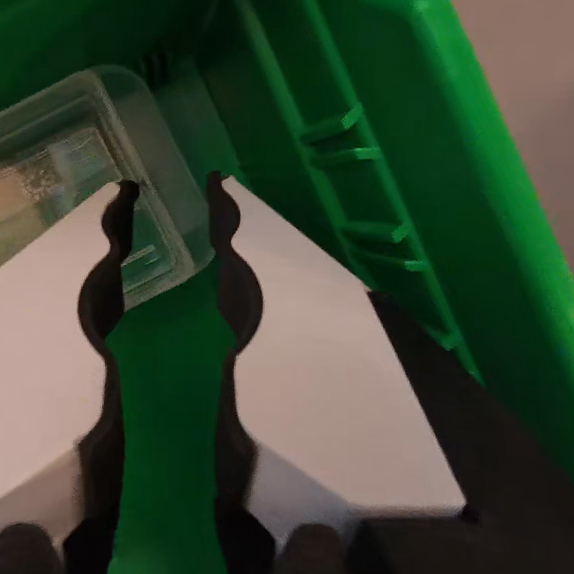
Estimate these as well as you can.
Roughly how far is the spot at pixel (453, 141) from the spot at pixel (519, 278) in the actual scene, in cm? Looks like 2.3 cm.
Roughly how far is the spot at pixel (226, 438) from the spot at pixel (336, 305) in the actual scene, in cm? Looks like 3.0 cm.
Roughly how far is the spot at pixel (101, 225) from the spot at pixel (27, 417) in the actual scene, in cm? Looks like 4.8 cm.
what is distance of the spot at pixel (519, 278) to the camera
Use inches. Around 3.6 in.
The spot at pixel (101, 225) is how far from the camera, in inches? Its depth is about 4.2 in.
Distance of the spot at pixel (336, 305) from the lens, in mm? It's 96 mm away.
